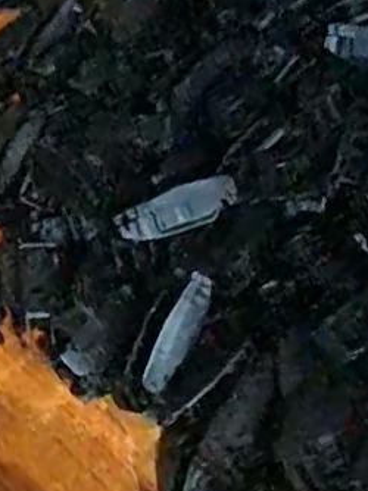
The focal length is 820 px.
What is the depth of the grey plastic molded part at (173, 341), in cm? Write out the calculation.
Edges: (211, 280), (145, 390)
True span ≈ 4.9 cm
Span in the image = sqrt((211 - 145)^2 + (390 - 280)^2) = 128 px
Depth = focal length * true span / span in the image = 820 * 4.9 / 128 = 31.4 cm
